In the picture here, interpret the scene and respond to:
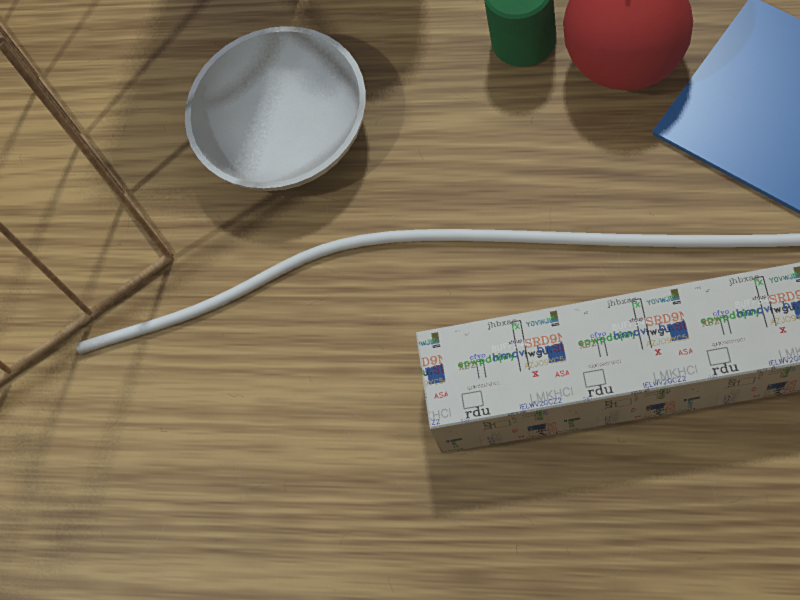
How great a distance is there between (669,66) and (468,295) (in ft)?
0.473

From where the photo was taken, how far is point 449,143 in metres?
0.646

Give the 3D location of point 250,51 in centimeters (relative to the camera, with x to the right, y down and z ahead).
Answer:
(-7.7, -12.8, 66.3)

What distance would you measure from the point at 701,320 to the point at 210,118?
0.270 meters

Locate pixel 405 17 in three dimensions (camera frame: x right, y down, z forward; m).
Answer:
(0.003, -0.149, 0.679)

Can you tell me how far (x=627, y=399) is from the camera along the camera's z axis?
0.549m

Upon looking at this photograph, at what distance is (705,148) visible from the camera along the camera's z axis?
0.619 metres

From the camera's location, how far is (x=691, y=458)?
56.8 centimetres

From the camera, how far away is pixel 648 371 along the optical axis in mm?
544

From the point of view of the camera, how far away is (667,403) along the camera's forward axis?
56.2 cm

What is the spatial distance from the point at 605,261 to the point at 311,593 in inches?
8.07

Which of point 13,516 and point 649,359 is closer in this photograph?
point 649,359

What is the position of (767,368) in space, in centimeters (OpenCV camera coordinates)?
(15.3, 2.9, 53.7)

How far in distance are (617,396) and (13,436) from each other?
29.1 centimetres

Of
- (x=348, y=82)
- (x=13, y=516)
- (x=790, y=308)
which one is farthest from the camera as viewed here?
(x=348, y=82)

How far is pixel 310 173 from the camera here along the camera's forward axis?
622 millimetres

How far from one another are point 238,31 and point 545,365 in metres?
0.267

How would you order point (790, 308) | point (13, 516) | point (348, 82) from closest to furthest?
point (790, 308)
point (13, 516)
point (348, 82)

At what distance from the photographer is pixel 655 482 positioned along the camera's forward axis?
1.859 ft

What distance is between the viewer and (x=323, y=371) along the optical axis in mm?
611

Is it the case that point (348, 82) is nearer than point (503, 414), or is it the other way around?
point (503, 414)
